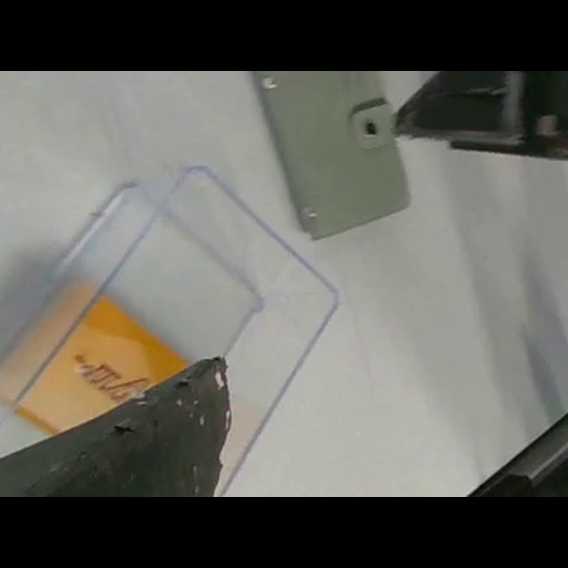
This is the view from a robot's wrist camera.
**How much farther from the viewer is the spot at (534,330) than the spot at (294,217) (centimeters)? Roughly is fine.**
12 centimeters.

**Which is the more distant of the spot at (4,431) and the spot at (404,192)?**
The spot at (404,192).

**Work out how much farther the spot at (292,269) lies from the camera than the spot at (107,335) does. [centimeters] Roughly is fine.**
8 centimeters.

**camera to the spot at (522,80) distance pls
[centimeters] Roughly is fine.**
35 centimeters.

